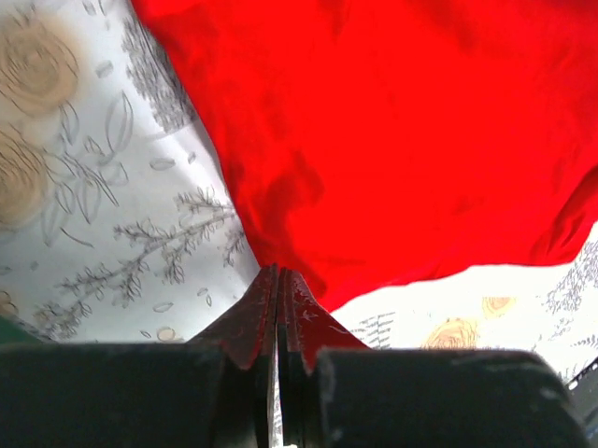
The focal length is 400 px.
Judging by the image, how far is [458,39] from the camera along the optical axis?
0.165 meters

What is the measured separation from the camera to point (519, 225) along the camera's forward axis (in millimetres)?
207

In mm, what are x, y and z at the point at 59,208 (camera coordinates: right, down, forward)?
(-89, -6, 146)

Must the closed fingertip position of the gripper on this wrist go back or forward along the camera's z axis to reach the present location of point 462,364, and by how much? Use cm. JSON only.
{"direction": "back", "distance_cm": 11.6}

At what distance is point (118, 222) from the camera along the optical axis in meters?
0.155

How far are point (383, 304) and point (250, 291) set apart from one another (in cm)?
11.5

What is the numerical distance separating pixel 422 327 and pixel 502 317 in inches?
2.19

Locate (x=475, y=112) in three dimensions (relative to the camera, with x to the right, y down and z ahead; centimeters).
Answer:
(7.8, -4.9, 18.0)

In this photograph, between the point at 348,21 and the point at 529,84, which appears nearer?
the point at 348,21

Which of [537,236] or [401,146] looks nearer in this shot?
[401,146]

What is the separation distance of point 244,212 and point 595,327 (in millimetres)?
260

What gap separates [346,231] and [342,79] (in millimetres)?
63

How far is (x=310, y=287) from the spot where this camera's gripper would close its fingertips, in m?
0.036

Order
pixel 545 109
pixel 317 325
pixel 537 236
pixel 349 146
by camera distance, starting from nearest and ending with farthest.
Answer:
pixel 317 325 < pixel 349 146 < pixel 545 109 < pixel 537 236

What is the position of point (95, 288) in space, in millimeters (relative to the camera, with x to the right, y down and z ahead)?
(-83, 26, 161)

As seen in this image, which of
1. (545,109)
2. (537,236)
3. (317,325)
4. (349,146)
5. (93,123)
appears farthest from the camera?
(537,236)

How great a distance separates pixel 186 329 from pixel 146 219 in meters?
0.055

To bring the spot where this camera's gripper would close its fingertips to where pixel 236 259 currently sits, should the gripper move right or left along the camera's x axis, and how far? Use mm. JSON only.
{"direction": "left", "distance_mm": 21}

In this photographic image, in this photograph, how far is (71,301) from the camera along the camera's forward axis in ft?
0.522

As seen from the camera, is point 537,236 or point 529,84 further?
point 537,236

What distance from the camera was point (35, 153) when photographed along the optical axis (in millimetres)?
138

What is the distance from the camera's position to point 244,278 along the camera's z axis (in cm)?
18.0

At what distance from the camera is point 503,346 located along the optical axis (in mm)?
252

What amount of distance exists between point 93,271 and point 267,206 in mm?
74

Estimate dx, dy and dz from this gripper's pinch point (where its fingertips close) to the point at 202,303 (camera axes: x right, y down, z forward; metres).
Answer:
(-0.037, 0.015, 0.029)

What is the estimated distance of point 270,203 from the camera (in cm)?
16.5

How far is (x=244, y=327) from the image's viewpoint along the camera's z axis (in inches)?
3.44
